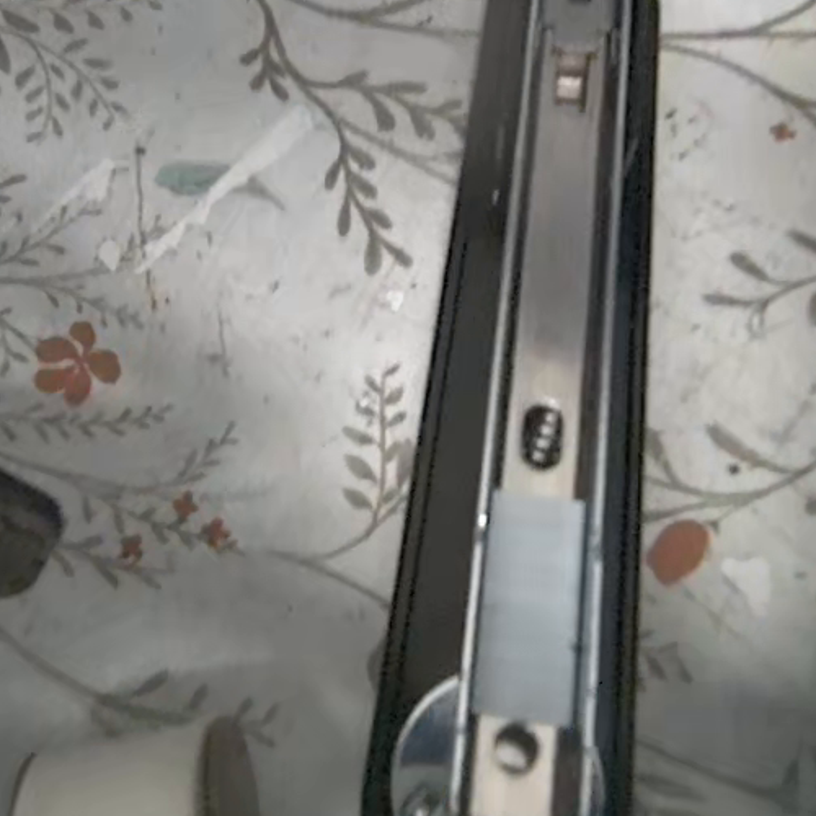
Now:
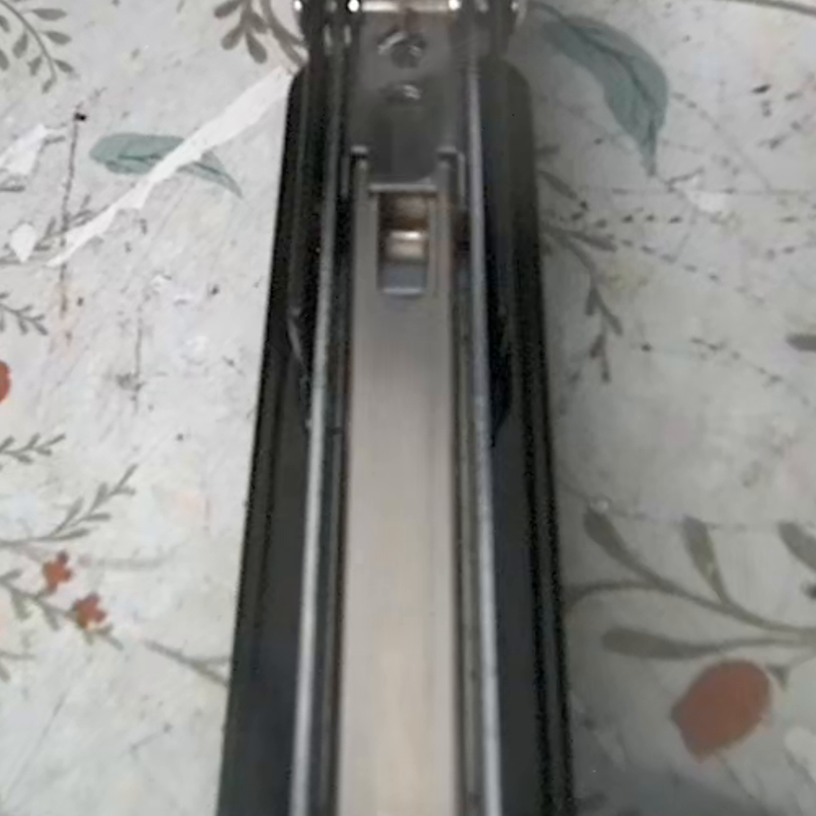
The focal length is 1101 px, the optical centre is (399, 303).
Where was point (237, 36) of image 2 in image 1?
[262, 80]
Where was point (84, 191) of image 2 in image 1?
[154, 211]
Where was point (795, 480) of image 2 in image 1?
[714, 396]
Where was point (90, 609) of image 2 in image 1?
[216, 531]
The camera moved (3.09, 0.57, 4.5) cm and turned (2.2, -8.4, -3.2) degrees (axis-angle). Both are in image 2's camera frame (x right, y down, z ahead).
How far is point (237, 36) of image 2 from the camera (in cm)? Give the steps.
Match in image 1: (262, 80)
Lens distortion: small, but non-square pixels can throw off triangulation
Depth ≈ 16.5 cm
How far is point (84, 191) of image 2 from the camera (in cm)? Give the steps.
Match in image 1: (154, 211)
Lens distortion: small
With the camera's turn undone = (154, 211) rotated by (-2.2, 8.4, 3.2) degrees = (324, 246)
Parallax in x = 324 − 84 = 240 px
Pixels from centre = 324 − 399 = -75 px
Depth = (focal length × move right − pixels from centre × move ahead) / parallax = (1101 × 3.09 − (-75) × 4.5) / 240 = (3402.09 − (-337.5)) / 240 = 3739.59 / 240 = 15.6 cm
